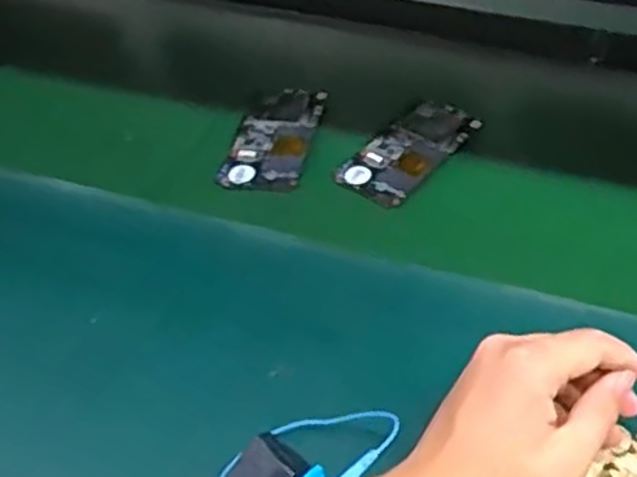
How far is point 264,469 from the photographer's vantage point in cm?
40.9

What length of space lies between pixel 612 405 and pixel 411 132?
1.091 ft

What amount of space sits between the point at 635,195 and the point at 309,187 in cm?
25.9

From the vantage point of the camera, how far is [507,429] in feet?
1.248

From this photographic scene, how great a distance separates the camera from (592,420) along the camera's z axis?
393mm

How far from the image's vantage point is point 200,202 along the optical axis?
706 millimetres

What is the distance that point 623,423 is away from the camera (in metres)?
0.458

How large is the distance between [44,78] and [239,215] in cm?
64.1

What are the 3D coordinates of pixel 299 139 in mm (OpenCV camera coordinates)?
(-14, -85, 708)

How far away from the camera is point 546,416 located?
15.13 inches

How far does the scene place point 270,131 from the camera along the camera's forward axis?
0.703m

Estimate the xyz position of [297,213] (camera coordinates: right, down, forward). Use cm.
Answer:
(-1.4, -2.1, 67.7)

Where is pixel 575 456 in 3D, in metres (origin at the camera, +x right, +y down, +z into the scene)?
(0.125, 0.107, 0.387)

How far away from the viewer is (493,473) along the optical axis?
0.379 metres

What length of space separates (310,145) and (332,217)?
7.4 centimetres

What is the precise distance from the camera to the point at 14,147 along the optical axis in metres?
1.313
